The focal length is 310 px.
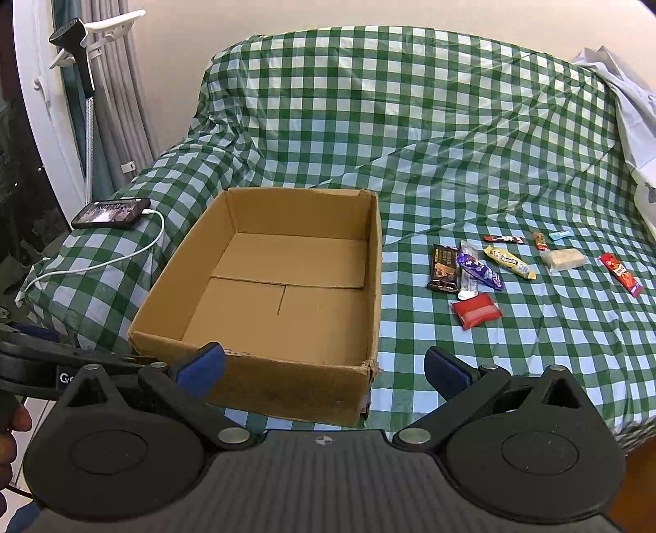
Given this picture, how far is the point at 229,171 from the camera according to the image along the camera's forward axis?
685 mm

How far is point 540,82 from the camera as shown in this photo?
53.7 centimetres

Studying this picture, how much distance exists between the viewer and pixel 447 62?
57.8cm

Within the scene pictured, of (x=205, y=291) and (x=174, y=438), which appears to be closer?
(x=174, y=438)

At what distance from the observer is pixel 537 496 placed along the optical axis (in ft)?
0.10

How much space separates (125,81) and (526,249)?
1.29m

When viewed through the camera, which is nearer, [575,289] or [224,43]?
[575,289]

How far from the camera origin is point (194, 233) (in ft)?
1.46

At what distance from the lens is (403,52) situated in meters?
0.59

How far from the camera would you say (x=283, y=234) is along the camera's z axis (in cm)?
58.5

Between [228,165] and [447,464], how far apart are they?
29.40 inches

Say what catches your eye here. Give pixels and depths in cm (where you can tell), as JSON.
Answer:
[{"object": "long red bar", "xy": [620, 274]}, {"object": "red pack", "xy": [476, 310], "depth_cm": 44.5}, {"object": "dark brown bar", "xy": [444, 269], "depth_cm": 51.5}, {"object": "open cardboard box", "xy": [263, 381], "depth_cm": 30.0}, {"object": "pale block", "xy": [563, 258], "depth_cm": 49.8}, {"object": "pale cloth", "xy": [627, 107]}]

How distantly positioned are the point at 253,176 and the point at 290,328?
46.5 centimetres

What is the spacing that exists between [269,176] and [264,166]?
1.20 inches

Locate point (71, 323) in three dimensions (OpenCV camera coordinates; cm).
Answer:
(-33.2, 6.5, 29.7)

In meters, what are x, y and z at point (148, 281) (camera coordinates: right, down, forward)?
(-0.280, 0.011, 0.431)

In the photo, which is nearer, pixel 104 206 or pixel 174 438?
pixel 174 438

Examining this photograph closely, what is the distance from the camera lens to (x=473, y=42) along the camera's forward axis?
1.765 feet
